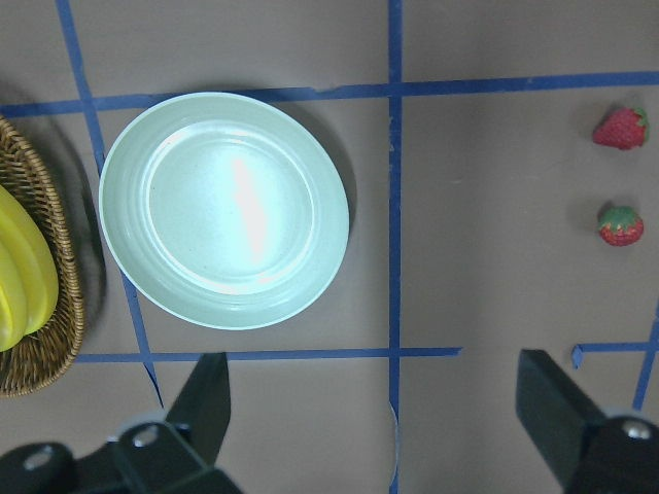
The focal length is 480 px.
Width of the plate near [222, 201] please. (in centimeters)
19.5 centimeters
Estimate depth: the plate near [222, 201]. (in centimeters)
39.1 centimeters
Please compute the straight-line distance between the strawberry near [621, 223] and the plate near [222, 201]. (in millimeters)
314 millimeters
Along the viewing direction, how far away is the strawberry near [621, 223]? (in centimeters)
37.2 centimeters
